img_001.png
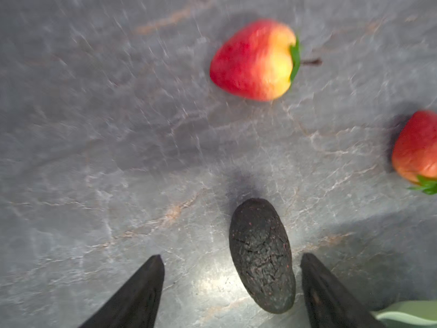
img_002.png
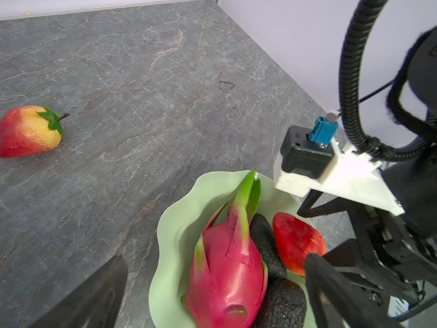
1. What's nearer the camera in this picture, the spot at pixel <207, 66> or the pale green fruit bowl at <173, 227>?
The pale green fruit bowl at <173, 227>.
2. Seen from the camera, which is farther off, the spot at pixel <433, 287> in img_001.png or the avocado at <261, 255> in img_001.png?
The spot at pixel <433, 287> in img_001.png.
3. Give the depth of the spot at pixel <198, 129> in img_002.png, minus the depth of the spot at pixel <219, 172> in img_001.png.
6.8 inches.
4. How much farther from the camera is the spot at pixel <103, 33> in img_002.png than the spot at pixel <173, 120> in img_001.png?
7.5 inches.
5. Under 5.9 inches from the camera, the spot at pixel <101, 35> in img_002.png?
No.
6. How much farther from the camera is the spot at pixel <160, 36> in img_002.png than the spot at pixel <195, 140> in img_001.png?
9.8 inches.
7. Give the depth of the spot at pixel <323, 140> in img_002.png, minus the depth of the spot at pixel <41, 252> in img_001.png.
-1.4 inches.
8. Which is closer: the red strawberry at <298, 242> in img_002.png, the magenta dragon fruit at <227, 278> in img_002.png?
The magenta dragon fruit.
